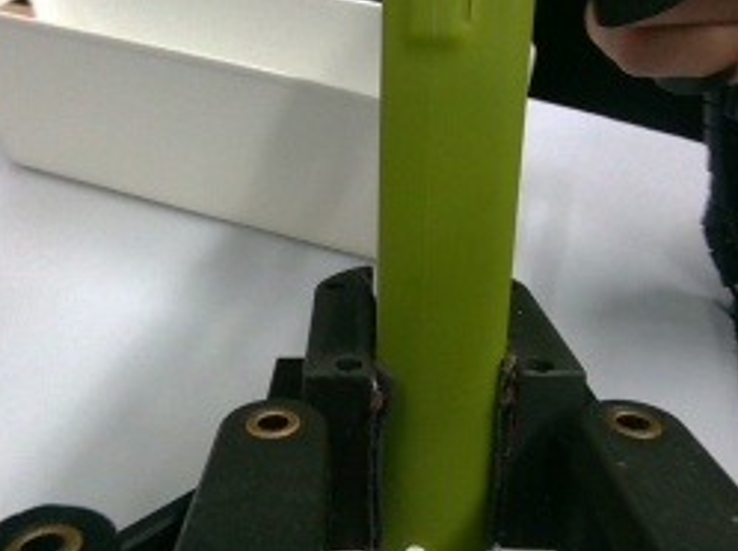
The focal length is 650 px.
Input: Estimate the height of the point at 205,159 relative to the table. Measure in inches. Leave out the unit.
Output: 1.6
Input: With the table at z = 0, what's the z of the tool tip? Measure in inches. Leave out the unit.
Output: 5.4
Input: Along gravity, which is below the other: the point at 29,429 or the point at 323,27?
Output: point at 29,429
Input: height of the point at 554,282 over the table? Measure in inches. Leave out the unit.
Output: 0.0
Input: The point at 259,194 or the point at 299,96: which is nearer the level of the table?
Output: point at 259,194
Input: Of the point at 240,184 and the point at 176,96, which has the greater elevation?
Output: point at 176,96
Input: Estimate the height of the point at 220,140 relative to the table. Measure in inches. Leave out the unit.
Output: 2.1
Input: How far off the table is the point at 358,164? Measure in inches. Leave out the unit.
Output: 2.3
